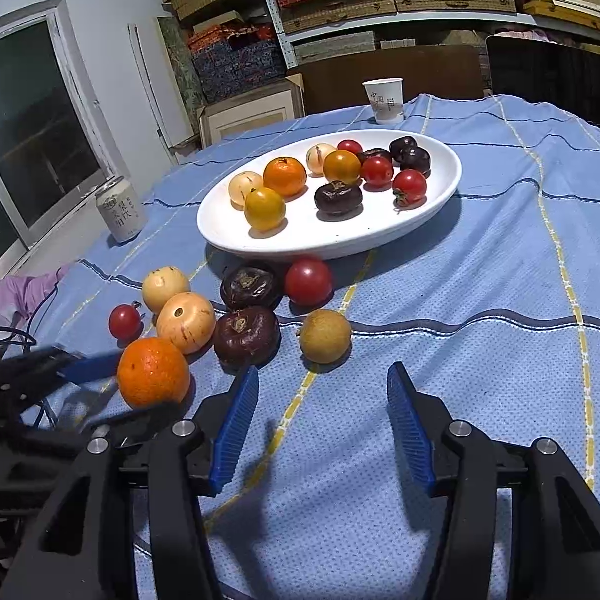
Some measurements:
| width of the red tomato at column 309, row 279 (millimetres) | 30 |
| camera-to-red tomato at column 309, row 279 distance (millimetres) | 190 |
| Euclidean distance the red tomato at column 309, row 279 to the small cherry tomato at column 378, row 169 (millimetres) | 148 |
